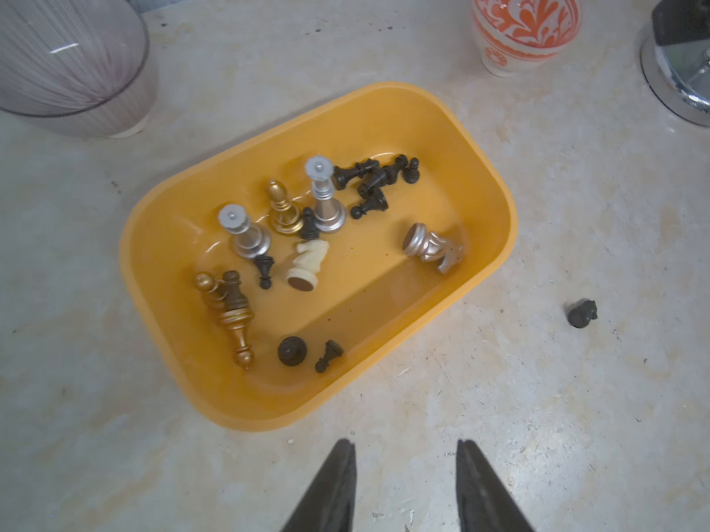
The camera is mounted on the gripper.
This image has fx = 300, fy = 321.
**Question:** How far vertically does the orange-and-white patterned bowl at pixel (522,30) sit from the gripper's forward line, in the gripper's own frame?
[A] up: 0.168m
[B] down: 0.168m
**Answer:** [A]

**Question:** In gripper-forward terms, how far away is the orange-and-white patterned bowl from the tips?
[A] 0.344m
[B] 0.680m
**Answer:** [A]

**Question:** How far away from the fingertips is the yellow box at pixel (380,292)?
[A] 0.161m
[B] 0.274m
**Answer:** [A]

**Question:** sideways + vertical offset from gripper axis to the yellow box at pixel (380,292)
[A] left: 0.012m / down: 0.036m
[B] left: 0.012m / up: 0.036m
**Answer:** [A]

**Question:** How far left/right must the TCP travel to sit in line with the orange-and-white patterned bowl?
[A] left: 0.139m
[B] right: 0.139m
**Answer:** [B]

